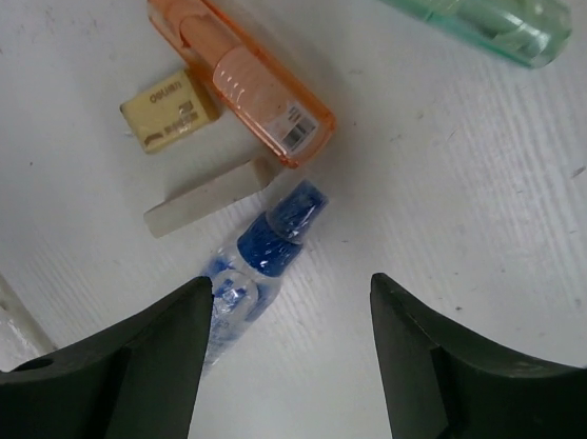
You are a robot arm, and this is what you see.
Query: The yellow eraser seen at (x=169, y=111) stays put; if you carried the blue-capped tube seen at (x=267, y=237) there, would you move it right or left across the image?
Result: left
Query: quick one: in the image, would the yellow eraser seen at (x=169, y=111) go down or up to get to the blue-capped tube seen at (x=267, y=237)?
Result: down
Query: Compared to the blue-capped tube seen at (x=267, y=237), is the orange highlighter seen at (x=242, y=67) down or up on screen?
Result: up
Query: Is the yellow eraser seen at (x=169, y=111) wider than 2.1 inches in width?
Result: No
